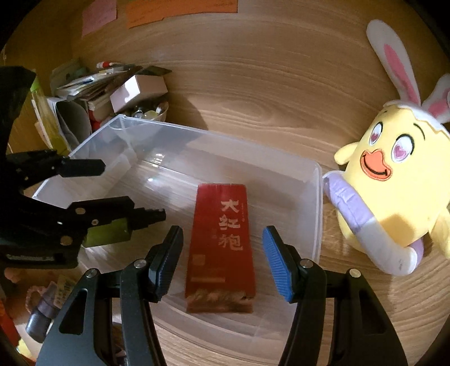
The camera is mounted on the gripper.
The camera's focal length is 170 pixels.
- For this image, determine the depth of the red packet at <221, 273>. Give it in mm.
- I'd say 125 mm.
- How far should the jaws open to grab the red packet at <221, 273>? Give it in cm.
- My estimate is 5 cm.
